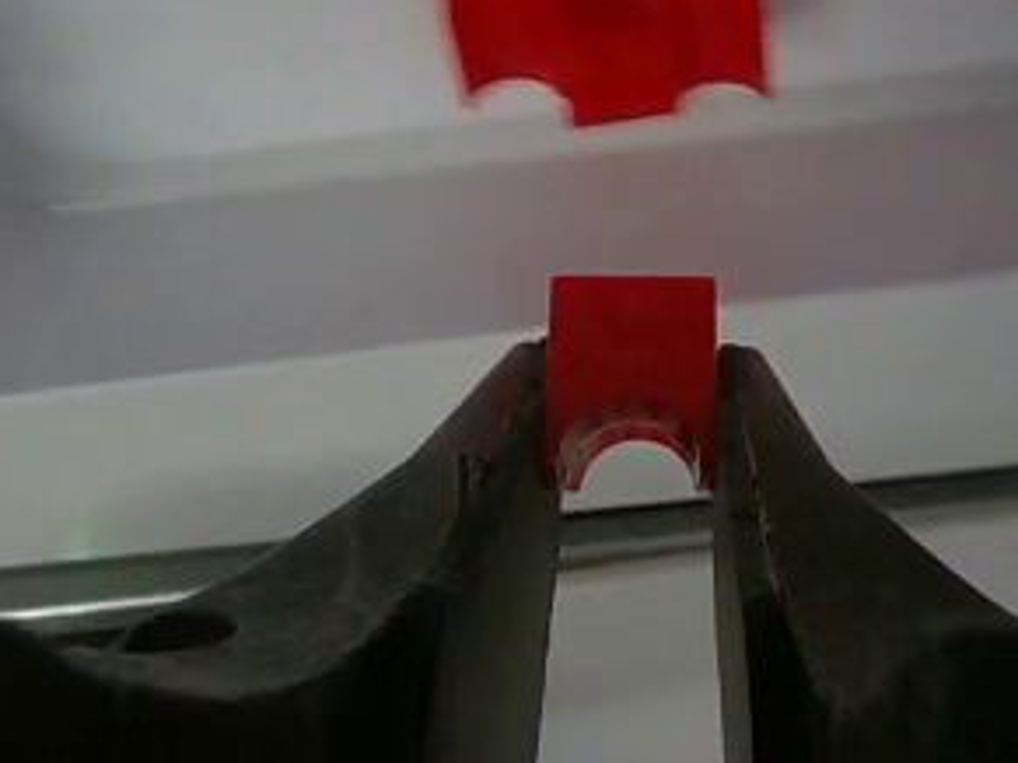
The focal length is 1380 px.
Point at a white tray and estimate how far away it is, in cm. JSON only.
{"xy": [418, 288], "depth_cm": 21.4}
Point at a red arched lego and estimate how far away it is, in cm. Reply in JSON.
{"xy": [631, 355], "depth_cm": 12.8}
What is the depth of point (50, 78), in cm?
21.4
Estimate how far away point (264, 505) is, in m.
0.291
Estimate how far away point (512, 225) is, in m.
0.223
